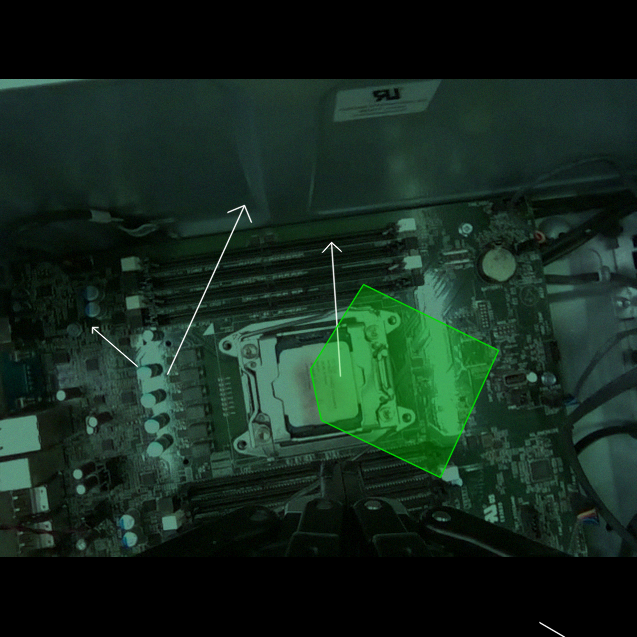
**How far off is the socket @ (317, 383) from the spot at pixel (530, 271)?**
about 0.143 m

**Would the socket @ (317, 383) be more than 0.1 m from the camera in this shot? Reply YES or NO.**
YES

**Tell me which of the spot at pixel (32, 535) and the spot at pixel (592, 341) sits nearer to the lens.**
the spot at pixel (32, 535)

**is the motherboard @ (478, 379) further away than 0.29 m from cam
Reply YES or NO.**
NO

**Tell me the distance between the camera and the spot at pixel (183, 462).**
about 0.216 m

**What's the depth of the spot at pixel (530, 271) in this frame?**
about 0.232 m

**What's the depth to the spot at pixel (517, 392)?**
about 0.227 m

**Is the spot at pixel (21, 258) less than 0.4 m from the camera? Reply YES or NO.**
YES

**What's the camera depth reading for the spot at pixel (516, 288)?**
about 0.232 m

